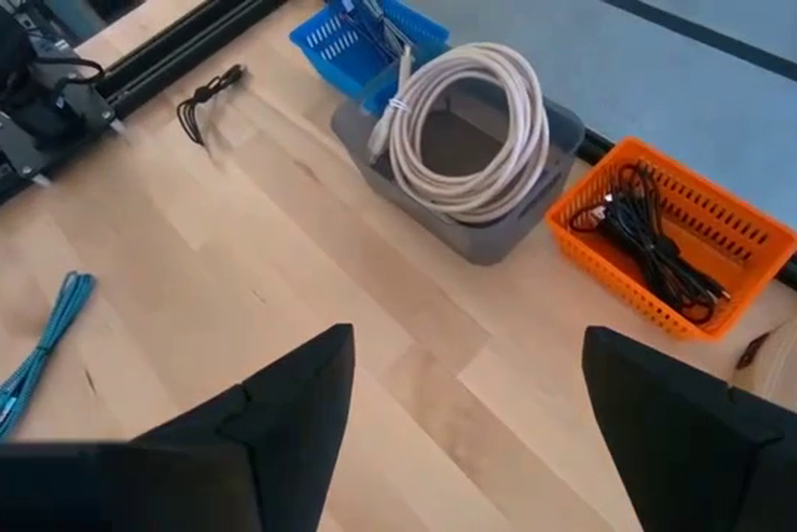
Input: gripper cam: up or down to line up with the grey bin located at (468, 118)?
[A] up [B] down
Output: [A] up
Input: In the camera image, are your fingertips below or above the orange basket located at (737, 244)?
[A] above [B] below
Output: [B] below
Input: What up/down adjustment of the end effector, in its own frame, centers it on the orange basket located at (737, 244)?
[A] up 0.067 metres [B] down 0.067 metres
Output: [B] down 0.067 metres
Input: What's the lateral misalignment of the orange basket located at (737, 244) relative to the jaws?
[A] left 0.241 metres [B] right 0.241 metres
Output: [B] right 0.241 metres
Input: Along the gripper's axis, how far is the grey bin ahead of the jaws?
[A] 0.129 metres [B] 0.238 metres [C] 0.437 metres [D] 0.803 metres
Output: [C] 0.437 metres
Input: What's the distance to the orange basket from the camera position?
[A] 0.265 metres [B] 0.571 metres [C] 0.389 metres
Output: [C] 0.389 metres
